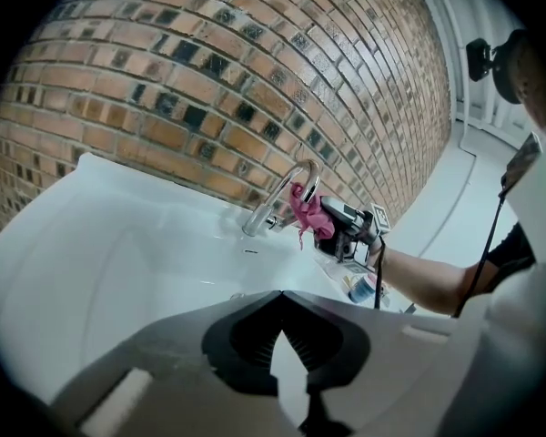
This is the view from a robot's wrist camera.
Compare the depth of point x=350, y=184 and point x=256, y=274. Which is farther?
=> point x=350, y=184
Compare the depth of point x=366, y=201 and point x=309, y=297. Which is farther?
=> point x=366, y=201
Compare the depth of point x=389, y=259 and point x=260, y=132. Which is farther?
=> point x=260, y=132
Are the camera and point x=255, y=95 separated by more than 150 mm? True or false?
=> True
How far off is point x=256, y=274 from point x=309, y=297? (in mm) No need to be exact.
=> 320
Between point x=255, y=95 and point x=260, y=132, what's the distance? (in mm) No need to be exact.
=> 91
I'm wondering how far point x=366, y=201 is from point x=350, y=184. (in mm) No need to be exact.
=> 212
